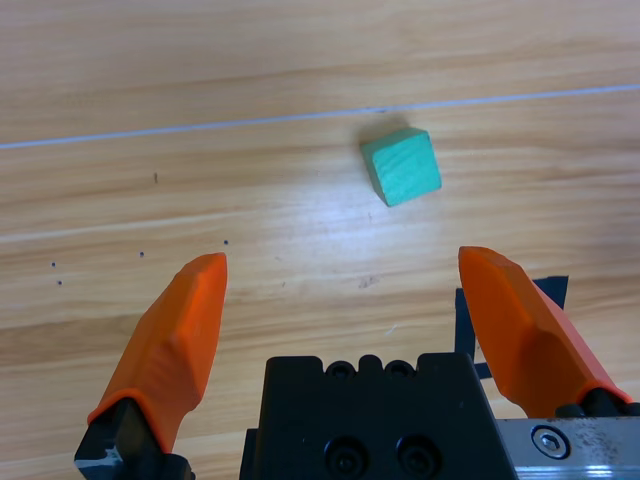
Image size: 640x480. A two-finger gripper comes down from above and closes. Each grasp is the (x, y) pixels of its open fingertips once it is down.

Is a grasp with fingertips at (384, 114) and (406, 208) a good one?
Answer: Yes

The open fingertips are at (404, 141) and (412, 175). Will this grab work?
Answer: No

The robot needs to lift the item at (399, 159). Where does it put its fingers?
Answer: [[356, 179], [435, 147]]

